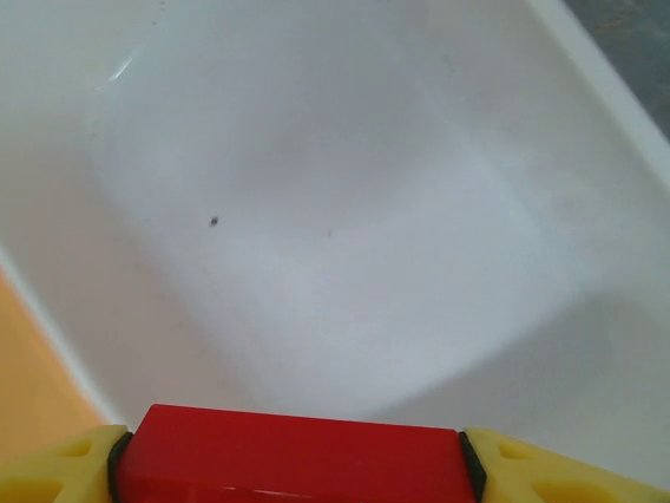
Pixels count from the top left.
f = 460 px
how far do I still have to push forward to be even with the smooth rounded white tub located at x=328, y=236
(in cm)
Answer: approx. 10 centimeters
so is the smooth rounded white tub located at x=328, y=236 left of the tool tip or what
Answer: no
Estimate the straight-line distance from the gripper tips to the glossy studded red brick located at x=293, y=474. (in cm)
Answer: approx. 2 centimeters
